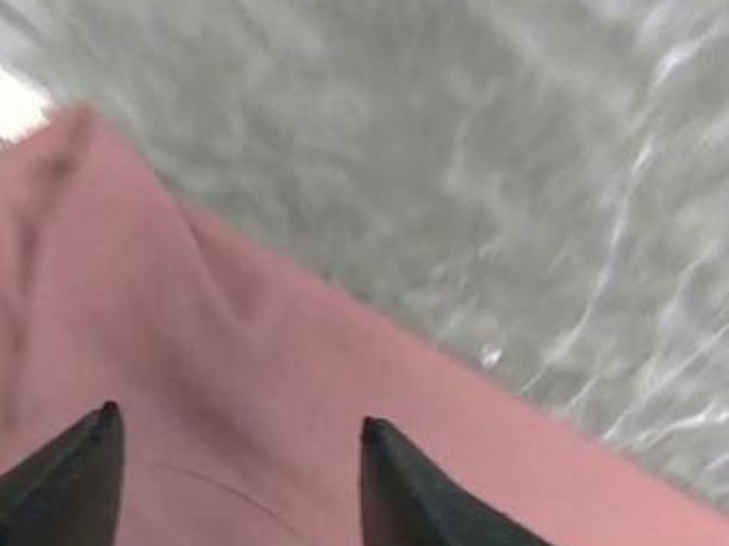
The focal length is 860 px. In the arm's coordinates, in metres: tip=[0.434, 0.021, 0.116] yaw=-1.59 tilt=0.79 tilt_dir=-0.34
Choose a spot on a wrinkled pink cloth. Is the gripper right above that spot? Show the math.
Wrinkled pink cloth: pixel (66, 288)
Where the gripper would land: (144, 342)
Offset right in the image ≈ -0.022 m
Offset up in the image ≈ 0.016 m
Image right, in the arm's axes = (cos(yaw), sin(yaw)) = (cos(-1.59), sin(-1.59)) = (-0.019, -1.000)
Image up, in the arm's axes = (-sin(yaw), cos(yaw)) = (1.000, -0.019)
Move = offset right × image right + offset up × image up = -0.022 × (-0.019, -1.000) + 0.016 × (1.000, -0.019) = (0.016, 0.022) m
Goal = tip + move = (0.434, 0.021) + (0.016, 0.022) = (0.450, 0.043) m
Length of the move = √(0.016² + 0.022²) = 0.027 m
Lined up (within 0.02 m)? 0.027 ≥ 0.02, so no
